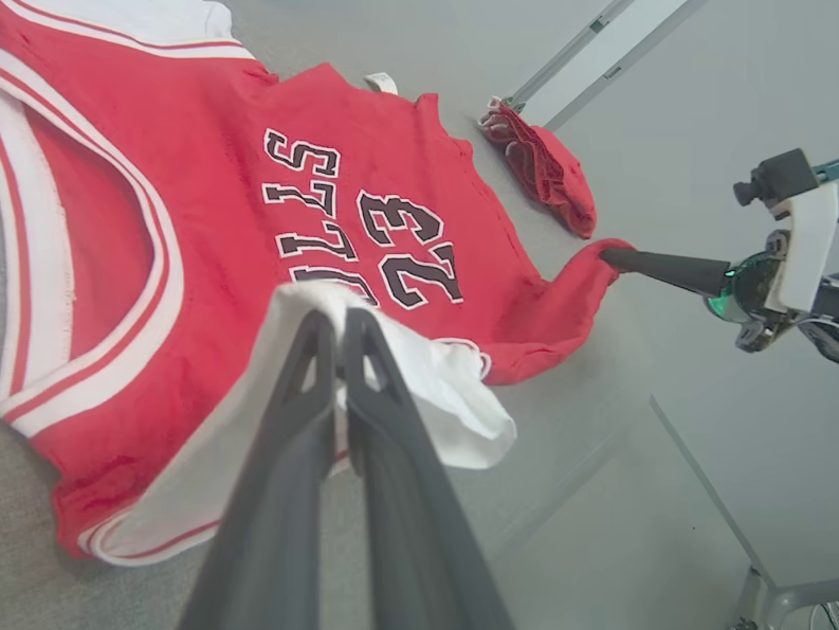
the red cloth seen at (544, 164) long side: 18.5 cm
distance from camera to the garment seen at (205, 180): 27.2 cm
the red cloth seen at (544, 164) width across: 6.0 cm
